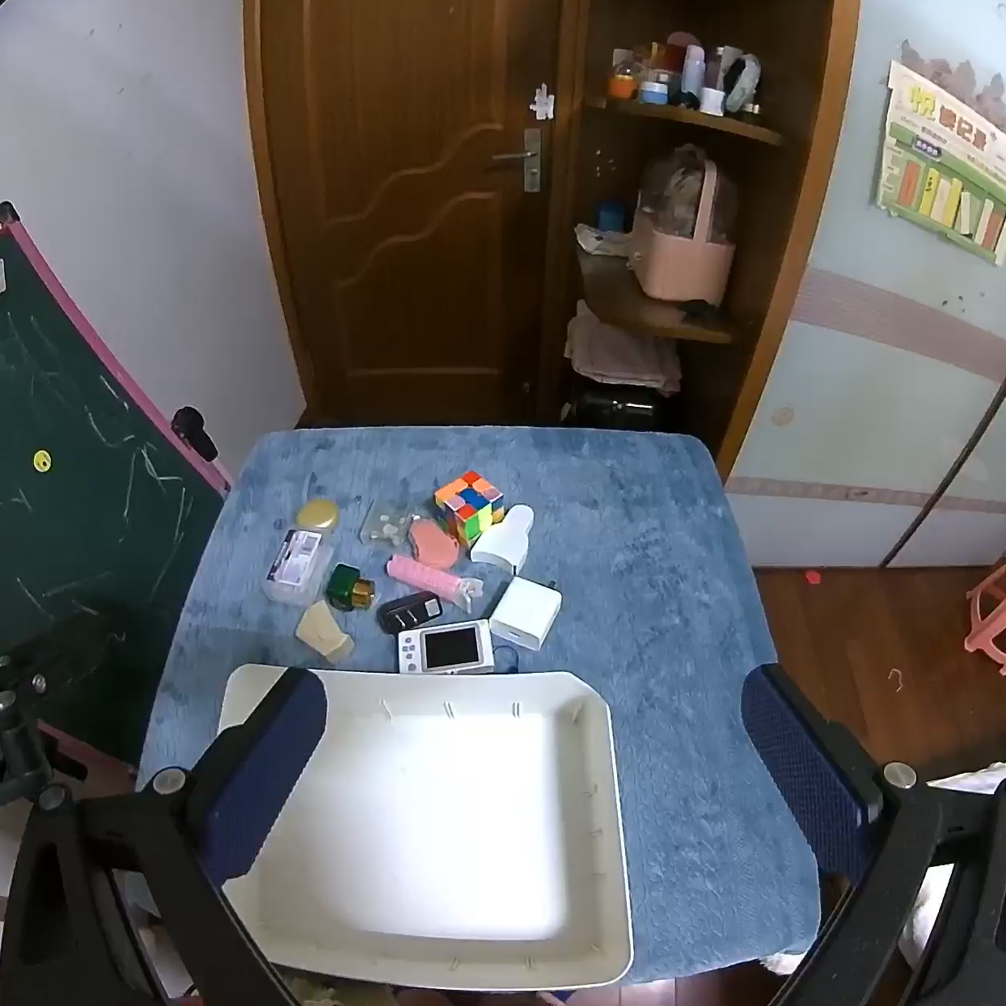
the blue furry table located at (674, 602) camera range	0.513 metres.
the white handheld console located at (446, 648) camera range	0.448 metres.
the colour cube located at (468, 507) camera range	0.520 metres.
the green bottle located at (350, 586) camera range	0.473 metres.
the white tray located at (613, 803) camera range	0.308 metres.
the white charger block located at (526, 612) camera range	0.470 metres.
